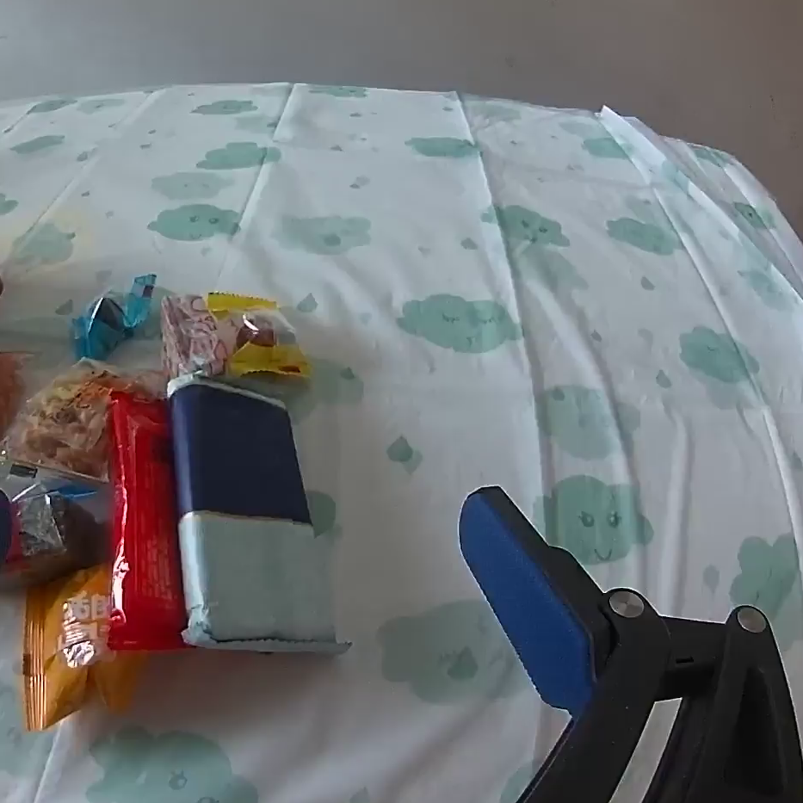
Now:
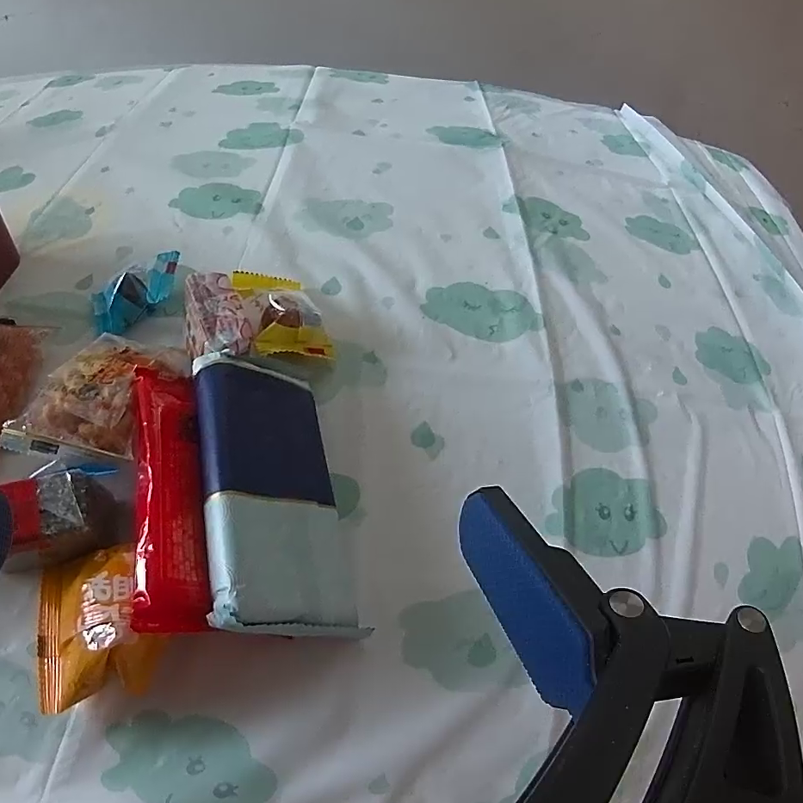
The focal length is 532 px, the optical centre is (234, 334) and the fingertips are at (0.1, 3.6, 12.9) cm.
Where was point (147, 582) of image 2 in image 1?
[123, 601]
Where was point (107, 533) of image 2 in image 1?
[86, 553]
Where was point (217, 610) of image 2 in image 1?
[191, 627]
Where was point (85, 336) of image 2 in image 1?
[65, 360]
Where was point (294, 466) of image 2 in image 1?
[269, 484]
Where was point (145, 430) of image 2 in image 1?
[121, 453]
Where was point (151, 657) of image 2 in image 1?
[130, 674]
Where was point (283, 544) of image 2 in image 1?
[256, 562]
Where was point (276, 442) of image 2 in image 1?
[251, 461]
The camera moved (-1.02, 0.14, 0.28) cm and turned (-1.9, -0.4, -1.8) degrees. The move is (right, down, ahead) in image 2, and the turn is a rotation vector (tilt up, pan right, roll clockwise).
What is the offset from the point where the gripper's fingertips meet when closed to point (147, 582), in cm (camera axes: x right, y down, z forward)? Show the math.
Match in image 1: (123, 601)
Lens distortion: too large to triangulate
Estimated depth ≈ 15.9 cm
Right of the camera ≈ -2.8 cm
Down from the camera ≈ 8.1 cm
From the fingertips = (right, down, depth) − fingertips = (-2.8, 8.1, 15.9) − (0.1, 3.6, 12.9) = (-2.9, 4.5, 3.0) cm
Between the fingers? no
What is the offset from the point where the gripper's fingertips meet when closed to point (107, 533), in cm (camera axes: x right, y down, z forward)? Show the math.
Match in image 1: (86, 553)
Lens distortion: too large to triangulate
Estimated depth ≈ 18.5 cm
Right of the camera ≈ -4.8 cm
Down from the camera ≈ 7.4 cm
From the fingertips = (right, down, depth) − fingertips = (-4.8, 7.4, 18.5) − (0.1, 3.6, 12.9) = (-4.9, 3.8, 5.6) cm
Between the fingers? no
